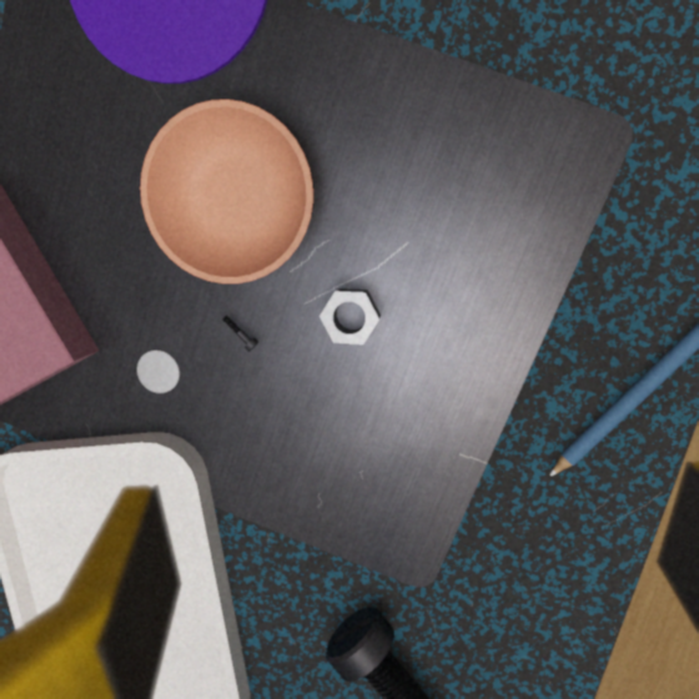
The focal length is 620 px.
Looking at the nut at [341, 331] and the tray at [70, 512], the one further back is the tray.
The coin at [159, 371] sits 13.4 inches from the camera.
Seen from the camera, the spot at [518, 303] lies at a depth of 12.1 inches.
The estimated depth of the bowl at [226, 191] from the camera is 12.3 inches.
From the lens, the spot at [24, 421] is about 14.2 inches away.
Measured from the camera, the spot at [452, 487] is 13.2 inches away.
